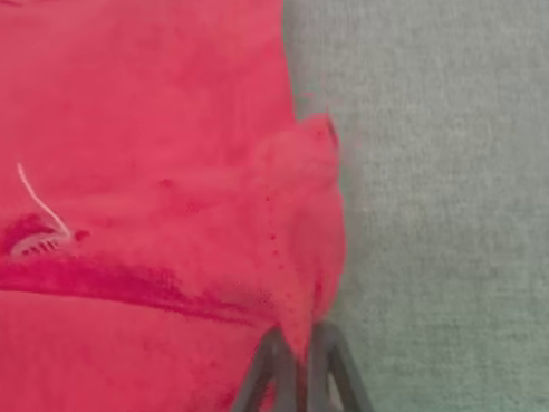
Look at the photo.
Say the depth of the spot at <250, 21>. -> 18.3 cm.
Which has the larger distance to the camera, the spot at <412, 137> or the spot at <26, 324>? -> The spot at <412, 137>.
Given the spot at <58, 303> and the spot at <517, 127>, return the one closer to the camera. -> The spot at <58, 303>.
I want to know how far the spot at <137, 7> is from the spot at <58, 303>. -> 10.6 cm.
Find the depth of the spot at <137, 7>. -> 19.3 cm.
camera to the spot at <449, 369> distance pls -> 13.5 cm.
